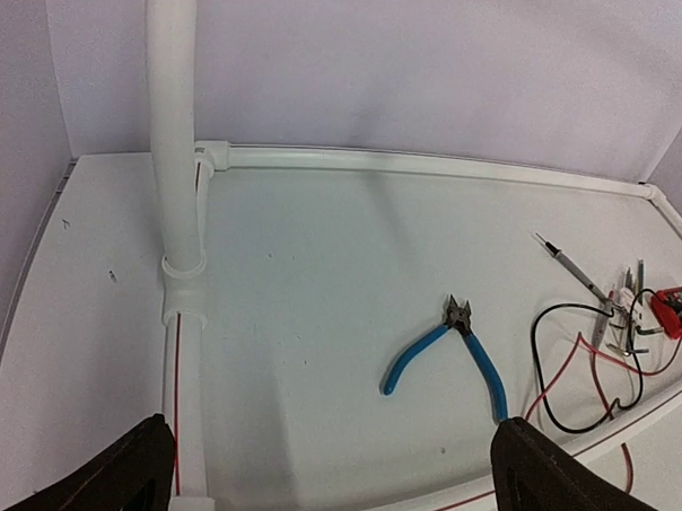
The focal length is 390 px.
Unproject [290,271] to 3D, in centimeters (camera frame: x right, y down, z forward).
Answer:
(-4.5, 1.4, 34.5)

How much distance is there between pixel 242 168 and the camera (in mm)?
435

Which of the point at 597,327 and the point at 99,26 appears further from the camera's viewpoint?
the point at 597,327

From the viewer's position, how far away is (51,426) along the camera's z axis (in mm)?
201

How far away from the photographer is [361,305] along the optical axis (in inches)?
13.12

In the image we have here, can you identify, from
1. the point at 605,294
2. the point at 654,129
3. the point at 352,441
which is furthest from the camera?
the point at 654,129

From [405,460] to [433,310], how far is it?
142 mm

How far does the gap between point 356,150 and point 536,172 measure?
29.6 cm

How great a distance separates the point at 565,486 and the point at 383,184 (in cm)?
42.4

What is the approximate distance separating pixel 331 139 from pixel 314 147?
0.025m

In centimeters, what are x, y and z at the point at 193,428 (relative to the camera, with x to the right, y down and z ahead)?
(-9.6, 11.3, 22.2)

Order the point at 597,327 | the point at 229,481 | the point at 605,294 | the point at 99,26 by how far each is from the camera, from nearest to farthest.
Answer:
the point at 229,481 < the point at 99,26 < the point at 597,327 < the point at 605,294

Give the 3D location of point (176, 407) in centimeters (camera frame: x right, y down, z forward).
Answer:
(-10.9, 10.2, 22.7)

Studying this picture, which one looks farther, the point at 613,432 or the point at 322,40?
the point at 322,40

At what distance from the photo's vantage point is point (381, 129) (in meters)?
0.507

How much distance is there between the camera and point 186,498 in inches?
7.05

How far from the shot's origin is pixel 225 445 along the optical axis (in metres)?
0.230

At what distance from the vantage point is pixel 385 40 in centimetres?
40.8

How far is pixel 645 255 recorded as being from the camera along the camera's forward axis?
0.494m

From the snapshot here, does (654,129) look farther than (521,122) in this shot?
Yes

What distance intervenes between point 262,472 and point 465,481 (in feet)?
0.479

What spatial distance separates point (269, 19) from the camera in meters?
0.362

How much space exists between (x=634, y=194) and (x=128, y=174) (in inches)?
35.10
